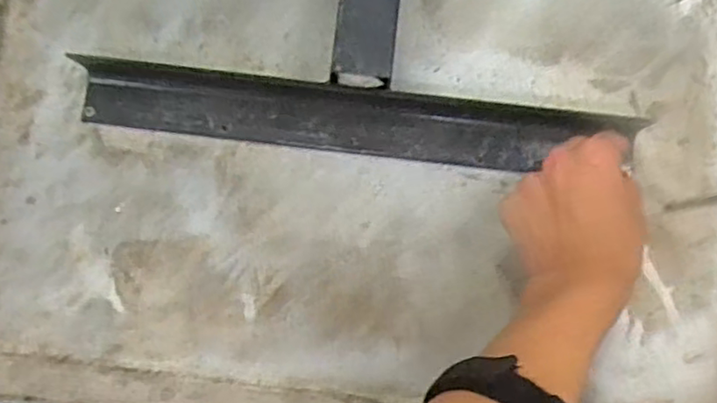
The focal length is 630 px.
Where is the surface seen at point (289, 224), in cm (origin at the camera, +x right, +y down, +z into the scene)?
(-4.9, 1.7, 45.4)

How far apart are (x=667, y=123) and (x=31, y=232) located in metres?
0.469

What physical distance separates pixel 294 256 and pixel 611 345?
0.759 feet

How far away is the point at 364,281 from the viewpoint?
0.447 metres

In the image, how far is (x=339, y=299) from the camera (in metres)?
0.445

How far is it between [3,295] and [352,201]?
0.256 meters

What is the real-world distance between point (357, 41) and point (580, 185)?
16.5 cm

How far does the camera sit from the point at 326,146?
0.460m

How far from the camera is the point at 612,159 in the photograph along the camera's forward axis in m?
0.376

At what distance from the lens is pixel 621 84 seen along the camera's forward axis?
1.540 ft

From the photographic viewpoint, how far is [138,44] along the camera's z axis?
475mm

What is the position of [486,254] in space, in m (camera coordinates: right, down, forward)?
(0.092, 0.038, 0.452)

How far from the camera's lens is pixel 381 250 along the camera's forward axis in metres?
0.450

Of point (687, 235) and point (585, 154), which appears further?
point (687, 235)

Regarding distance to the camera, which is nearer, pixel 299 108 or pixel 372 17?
pixel 372 17

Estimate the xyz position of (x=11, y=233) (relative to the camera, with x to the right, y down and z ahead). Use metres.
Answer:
(-0.248, 0.023, 0.452)

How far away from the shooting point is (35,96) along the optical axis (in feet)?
1.555

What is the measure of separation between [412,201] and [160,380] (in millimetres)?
215

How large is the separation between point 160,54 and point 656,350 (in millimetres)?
419

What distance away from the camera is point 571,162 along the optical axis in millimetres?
382

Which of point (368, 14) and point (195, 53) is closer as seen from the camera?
point (368, 14)
